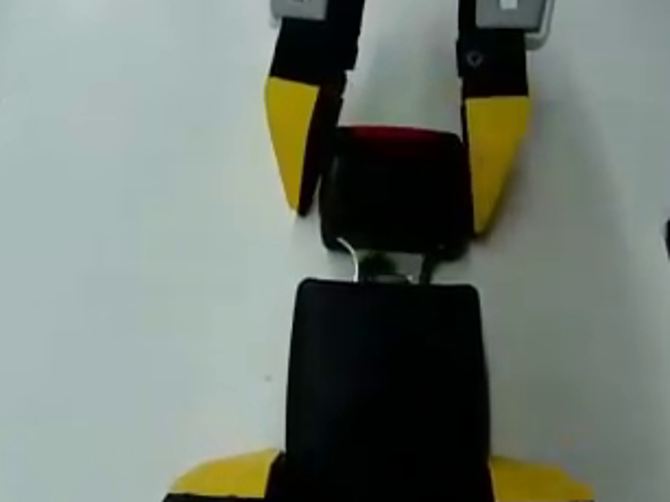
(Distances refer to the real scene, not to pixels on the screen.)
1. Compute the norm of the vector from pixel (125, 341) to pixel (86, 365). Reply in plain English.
roughly 0.7 inches
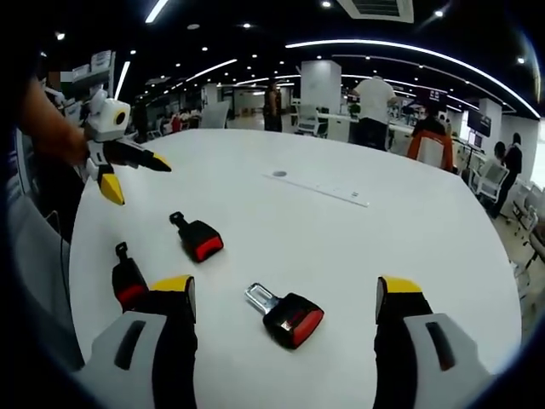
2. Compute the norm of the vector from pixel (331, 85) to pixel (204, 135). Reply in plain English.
roughly 188.8 inches
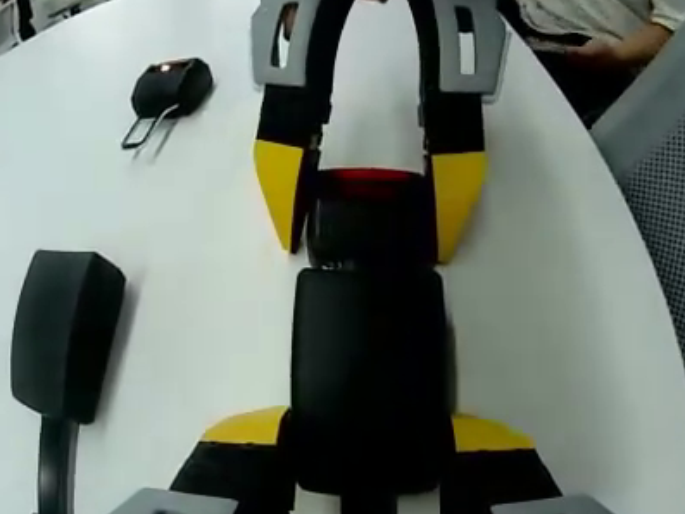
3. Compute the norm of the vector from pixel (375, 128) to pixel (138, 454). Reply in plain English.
roughly 8.2 inches
